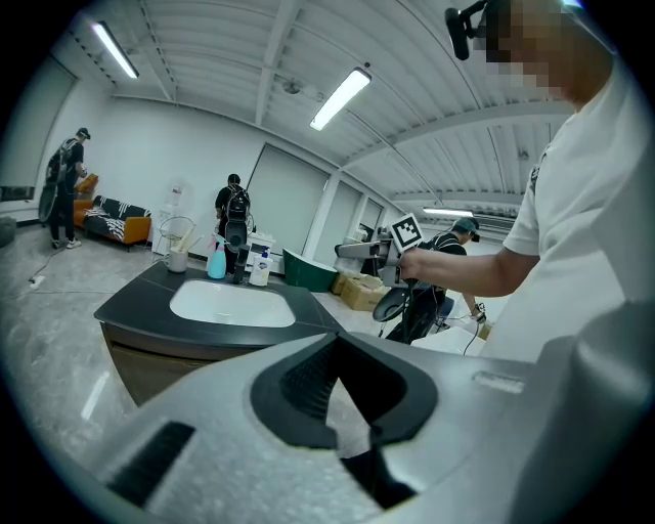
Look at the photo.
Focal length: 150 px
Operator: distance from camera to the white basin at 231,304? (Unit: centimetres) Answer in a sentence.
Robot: Along the camera's viewing axis, the white basin at 231,304 is 49.9 cm out.
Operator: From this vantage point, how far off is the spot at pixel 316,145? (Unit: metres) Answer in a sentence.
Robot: Seen from the camera, the spot at pixel 316,145 lies at a depth of 2.740 m.
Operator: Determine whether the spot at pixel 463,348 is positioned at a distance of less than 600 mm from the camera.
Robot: no
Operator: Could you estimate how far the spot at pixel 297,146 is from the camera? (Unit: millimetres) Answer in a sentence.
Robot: The spot at pixel 297,146 is at a depth of 2845 mm.
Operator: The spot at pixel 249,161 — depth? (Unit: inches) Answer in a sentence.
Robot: The spot at pixel 249,161 is at a depth of 98.8 in.
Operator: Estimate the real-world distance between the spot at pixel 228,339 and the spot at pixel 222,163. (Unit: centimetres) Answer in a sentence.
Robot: The distance separating the spot at pixel 228,339 and the spot at pixel 222,163 is roughly 331.3 cm.
